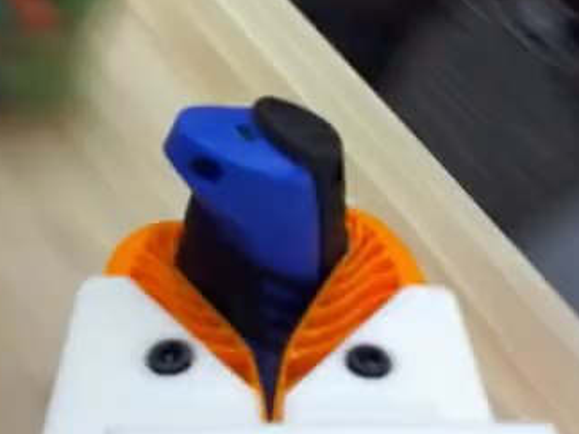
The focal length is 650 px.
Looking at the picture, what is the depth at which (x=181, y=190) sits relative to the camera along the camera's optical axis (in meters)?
0.49

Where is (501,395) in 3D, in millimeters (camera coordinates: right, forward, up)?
(155, 501, -131)

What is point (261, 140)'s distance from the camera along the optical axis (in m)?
0.15

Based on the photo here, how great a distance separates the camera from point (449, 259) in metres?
0.56

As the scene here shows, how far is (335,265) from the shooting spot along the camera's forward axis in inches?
6.04

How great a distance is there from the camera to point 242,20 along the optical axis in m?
0.66

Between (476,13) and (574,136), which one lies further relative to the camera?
(476,13)

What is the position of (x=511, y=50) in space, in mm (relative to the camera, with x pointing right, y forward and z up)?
(922, 2737, 694)

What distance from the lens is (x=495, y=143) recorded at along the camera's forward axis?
2.29 meters

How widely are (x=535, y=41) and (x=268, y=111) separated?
9.857ft

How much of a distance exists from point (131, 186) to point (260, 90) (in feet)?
0.59

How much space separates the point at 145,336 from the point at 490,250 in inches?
19.91

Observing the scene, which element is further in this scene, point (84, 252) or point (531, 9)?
point (531, 9)

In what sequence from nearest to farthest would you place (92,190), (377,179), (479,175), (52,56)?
(52,56)
(92,190)
(377,179)
(479,175)

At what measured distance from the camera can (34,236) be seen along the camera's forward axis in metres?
0.42

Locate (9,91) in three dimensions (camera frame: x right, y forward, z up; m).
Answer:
(-0.194, 0.439, 0.087)

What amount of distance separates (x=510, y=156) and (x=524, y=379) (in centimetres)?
187.7

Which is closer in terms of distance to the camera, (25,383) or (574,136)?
(25,383)

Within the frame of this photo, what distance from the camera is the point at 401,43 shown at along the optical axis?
1258mm

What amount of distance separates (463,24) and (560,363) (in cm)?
242.6

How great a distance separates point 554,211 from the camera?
2168 mm

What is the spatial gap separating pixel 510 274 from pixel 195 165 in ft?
1.58

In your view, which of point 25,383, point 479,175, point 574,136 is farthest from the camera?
point 574,136
